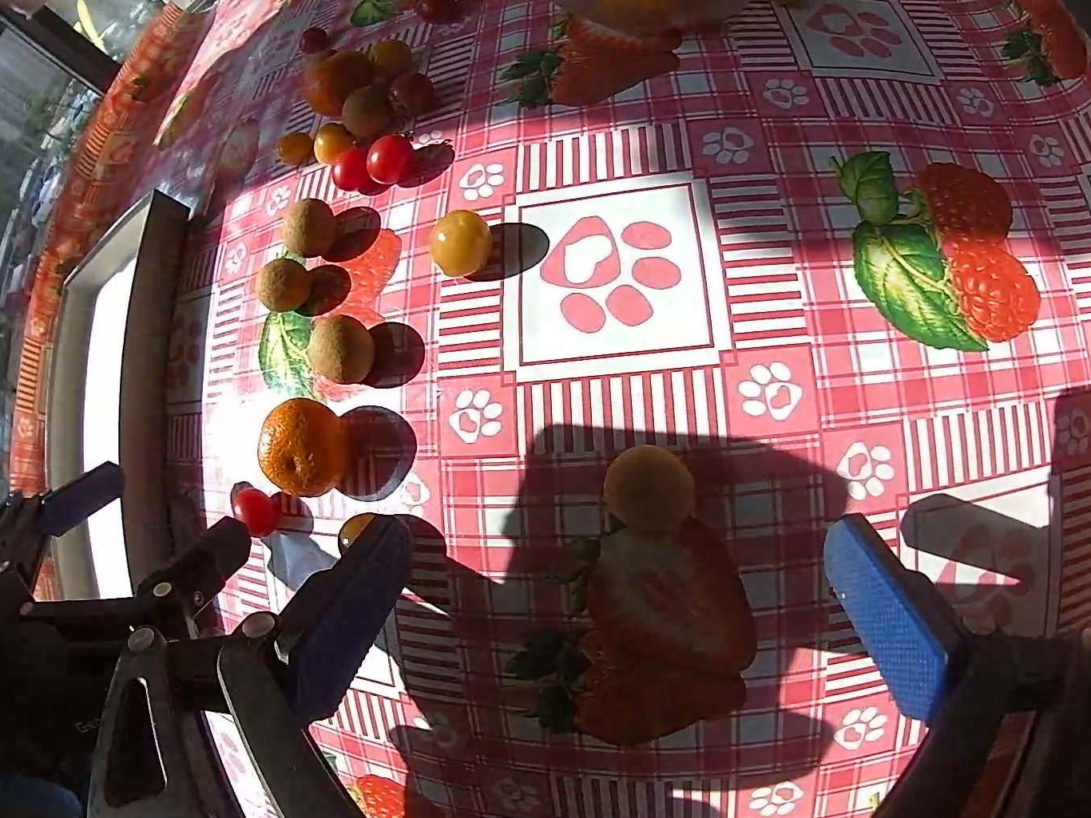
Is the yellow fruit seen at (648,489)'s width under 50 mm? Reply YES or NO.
YES
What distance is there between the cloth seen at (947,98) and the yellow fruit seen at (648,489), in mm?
215 mm
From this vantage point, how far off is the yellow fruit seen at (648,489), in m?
0.135 m
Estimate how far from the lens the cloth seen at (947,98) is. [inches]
6.3 in
